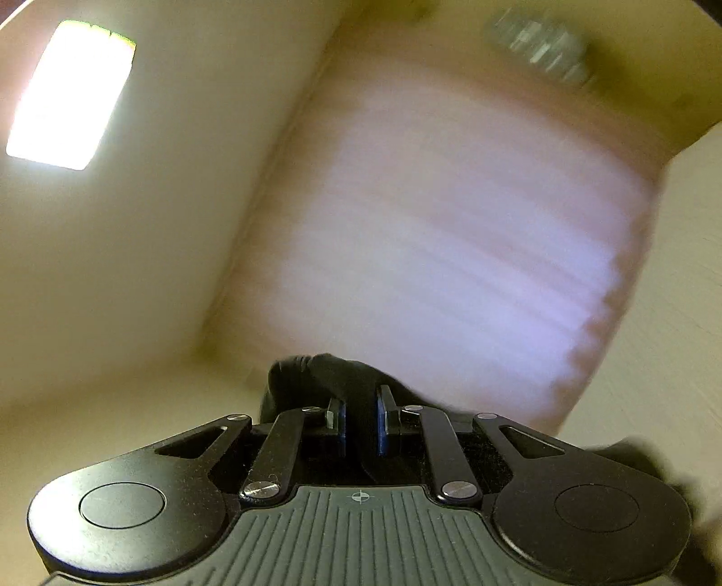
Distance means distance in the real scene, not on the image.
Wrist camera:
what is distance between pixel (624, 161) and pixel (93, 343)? 2.78 meters
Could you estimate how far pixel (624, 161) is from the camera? 1.30 meters
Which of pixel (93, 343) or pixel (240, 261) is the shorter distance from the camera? pixel (93, 343)
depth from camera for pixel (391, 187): 1.67 meters
